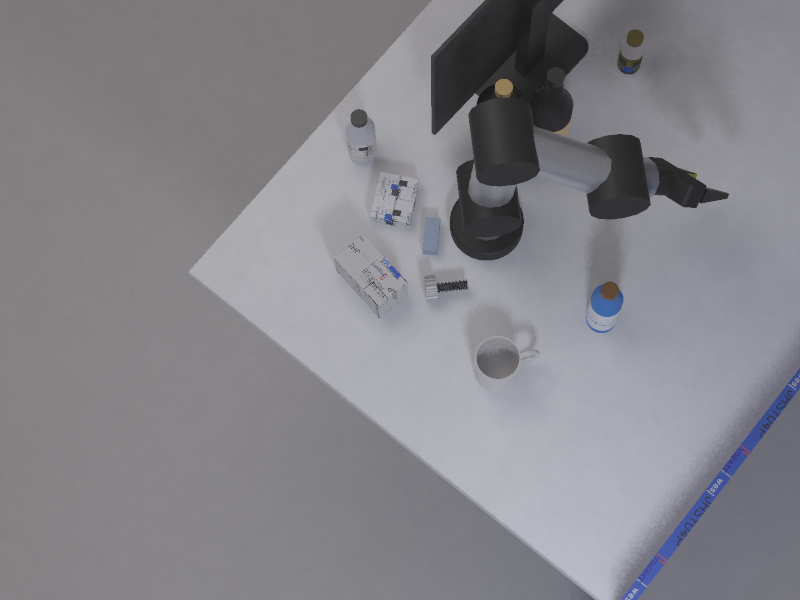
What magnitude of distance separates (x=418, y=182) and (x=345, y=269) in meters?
0.228

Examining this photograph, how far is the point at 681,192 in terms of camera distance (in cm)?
279.8

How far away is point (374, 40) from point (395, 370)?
4.570ft

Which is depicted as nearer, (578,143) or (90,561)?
(578,143)

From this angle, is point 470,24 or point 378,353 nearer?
point 470,24

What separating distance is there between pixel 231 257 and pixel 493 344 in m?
0.505

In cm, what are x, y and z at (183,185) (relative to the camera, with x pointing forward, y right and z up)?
(397.6, -52.2, 27.6)

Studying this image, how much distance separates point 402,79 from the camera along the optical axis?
3.095m

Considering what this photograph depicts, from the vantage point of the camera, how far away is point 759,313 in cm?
294.0

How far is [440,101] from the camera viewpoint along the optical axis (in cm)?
285.4

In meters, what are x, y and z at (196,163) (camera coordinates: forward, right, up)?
(3.993, -0.493, 0.331)

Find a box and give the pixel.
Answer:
(394, 200)

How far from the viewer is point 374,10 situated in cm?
410.9

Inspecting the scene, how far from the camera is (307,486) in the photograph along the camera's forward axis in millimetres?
3744

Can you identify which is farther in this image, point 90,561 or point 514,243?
point 90,561

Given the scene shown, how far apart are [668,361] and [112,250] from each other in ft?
5.106

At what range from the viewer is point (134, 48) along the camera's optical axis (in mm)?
4091

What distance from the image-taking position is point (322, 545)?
3.702 meters
